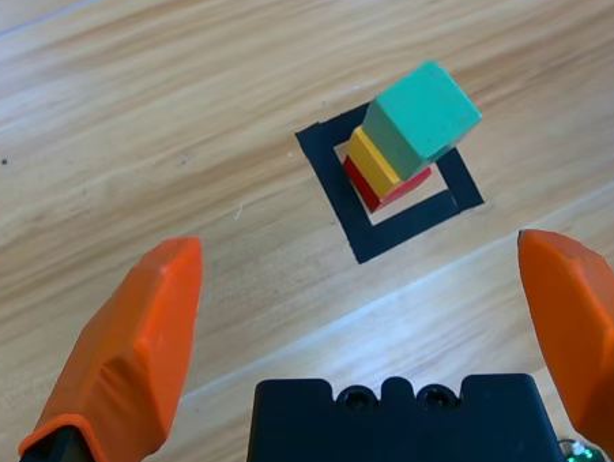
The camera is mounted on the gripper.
[INFO] the spot at pixel (38, 19) observed depth: 15.2 inches
[INFO] the spot at pixel (319, 443) observed depth: 2.9 inches
[INFO] the spot at pixel (149, 138) observed depth: 14.8 inches
[INFO] the spot at pixel (455, 38) observed depth: 15.7 inches
[INFO] the spot at pixel (356, 51) observed depth: 15.5 inches
[INFO] the spot at pixel (281, 307) observed depth: 14.2 inches
[INFO] depth of the spot at pixel (407, 233): 14.7 inches
